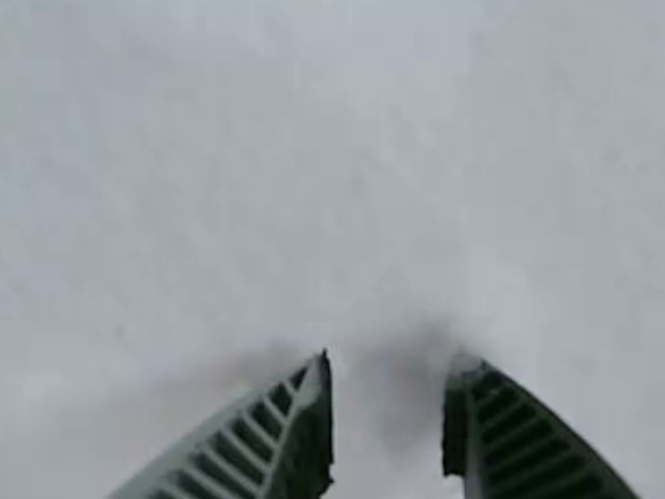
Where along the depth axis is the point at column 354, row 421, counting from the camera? About 135 millimetres.
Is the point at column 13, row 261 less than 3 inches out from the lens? No.
